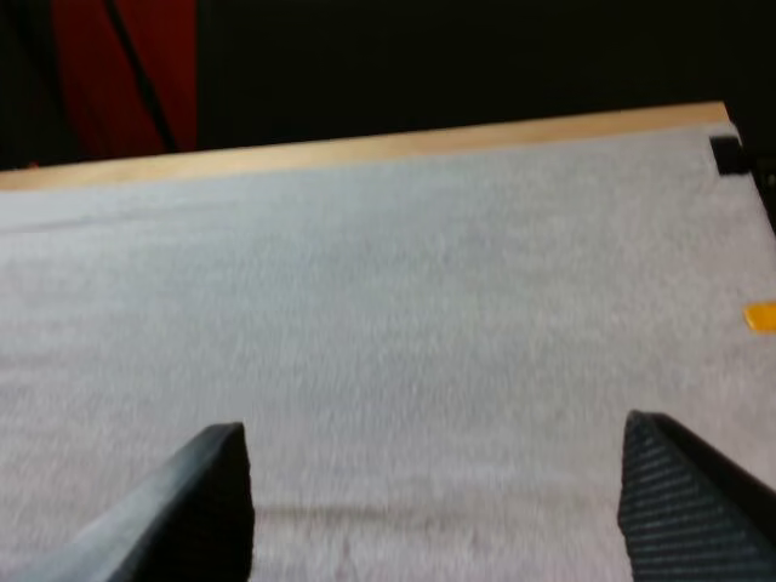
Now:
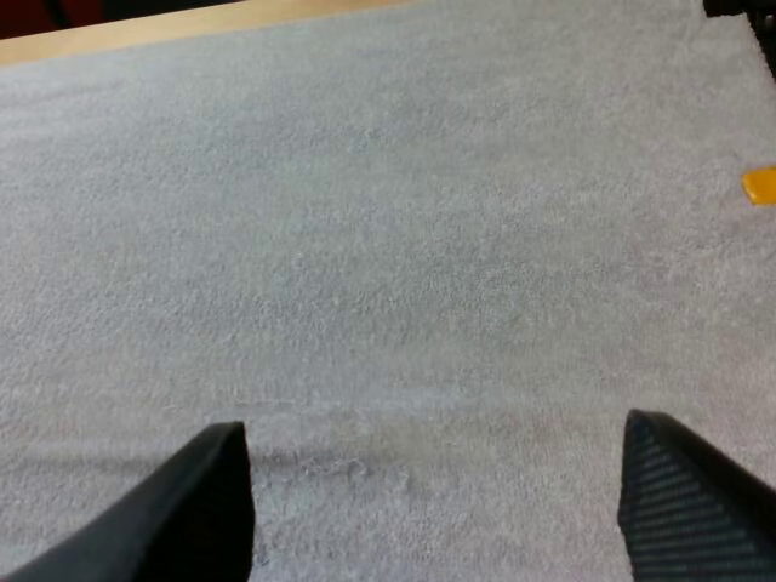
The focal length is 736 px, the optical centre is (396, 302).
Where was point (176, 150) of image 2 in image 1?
[283, 262]
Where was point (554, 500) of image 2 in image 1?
[588, 555]
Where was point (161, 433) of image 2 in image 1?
[276, 487]
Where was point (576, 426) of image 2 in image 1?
[606, 499]
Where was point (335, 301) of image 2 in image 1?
[413, 390]
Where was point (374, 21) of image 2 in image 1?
[445, 164]
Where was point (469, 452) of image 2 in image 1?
[522, 515]
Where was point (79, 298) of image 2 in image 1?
[206, 378]
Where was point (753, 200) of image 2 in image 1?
[752, 328]
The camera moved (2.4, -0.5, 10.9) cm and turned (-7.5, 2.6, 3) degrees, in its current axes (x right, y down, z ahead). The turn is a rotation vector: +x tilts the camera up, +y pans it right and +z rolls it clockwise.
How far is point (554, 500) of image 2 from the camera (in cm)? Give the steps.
Match in image 1: (588, 555)
Lens distortion: small
Without the rotation = (588, 555) rotated by (7.5, -2.6, -3) degrees = (557, 440)
Shift in y = 440 - 500 = -60 px
Pixels from centre = 440 - 302 = 138 px
Depth = (focal length * move down - pixels from centre * move ahead) / shift = (736 * (-0.5) - 138 * 10.9) / (-60) = (-368 - 1504.2) / (-60) = -1872.2 / (-60) = 31.2 cm
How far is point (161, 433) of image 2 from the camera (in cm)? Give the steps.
Match in image 1: (276, 487)
Lens distortion: small
Without the rotation = (276, 487) rotated by (7.5, -2.6, -3) degrees = (252, 395)
Shift in x = 252 - 161 = 91 px
Pixels from centre = 252 - 396 = -144 px
Depth = (focal length * move right - pixels from centre * move ahead) / shift = (736 * 2.4 - (-144) * 10.9) / 91 = (1766.4 - (-1569.6)) / 91 = 3336 / 91 = 36.7 cm
